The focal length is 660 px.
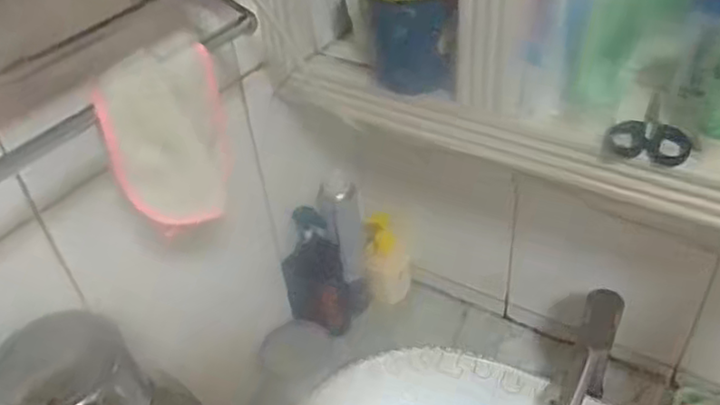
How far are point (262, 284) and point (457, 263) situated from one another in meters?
0.298

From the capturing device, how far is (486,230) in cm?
92.6

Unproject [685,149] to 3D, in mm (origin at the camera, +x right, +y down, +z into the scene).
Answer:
(272, -44, 536)

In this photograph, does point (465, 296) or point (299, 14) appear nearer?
point (299, 14)

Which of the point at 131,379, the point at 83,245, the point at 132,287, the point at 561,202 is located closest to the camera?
the point at 131,379

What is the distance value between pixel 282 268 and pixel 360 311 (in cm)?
18.4

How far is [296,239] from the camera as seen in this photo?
89.0 centimetres

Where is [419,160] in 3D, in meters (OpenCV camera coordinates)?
(0.082, -0.056, 0.902)

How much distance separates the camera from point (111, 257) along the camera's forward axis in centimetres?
67.5

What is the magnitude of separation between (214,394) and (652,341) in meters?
0.581

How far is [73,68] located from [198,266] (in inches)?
11.66

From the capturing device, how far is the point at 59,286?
608mm

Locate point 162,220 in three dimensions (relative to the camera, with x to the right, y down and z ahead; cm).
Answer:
(-14.7, 1.4, 50.5)

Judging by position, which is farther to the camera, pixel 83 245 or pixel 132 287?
pixel 132 287

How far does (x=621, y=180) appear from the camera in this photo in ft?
1.902

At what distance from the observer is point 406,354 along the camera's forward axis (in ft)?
2.923

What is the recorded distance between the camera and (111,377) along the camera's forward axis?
496 mm

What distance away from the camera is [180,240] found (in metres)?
0.745

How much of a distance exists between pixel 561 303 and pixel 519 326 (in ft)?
0.304

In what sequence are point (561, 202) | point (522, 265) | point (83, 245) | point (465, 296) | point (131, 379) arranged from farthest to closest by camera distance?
point (465, 296) → point (522, 265) → point (561, 202) → point (83, 245) → point (131, 379)

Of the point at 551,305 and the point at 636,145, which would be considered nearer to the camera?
the point at 636,145

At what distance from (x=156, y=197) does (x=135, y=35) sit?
16.3cm

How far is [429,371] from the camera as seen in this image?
88.3 centimetres
